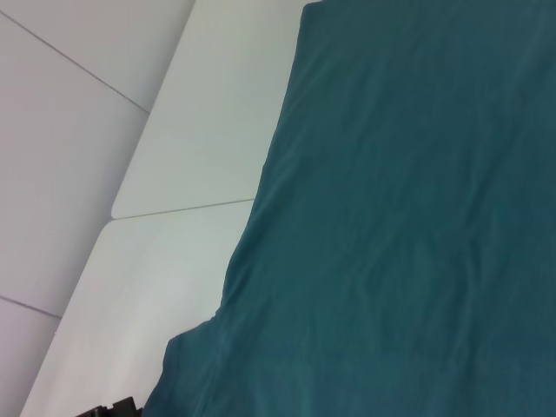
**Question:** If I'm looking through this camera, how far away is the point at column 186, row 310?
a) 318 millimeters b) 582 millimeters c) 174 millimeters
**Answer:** b

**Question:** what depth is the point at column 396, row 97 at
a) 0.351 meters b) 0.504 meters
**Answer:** b

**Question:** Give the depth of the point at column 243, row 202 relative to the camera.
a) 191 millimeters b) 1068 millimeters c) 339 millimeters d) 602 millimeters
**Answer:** d

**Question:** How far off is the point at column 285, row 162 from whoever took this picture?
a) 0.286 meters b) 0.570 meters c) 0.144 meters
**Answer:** b

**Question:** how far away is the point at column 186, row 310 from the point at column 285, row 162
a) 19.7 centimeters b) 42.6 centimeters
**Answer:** a

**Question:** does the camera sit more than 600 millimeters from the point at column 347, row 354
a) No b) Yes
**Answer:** a

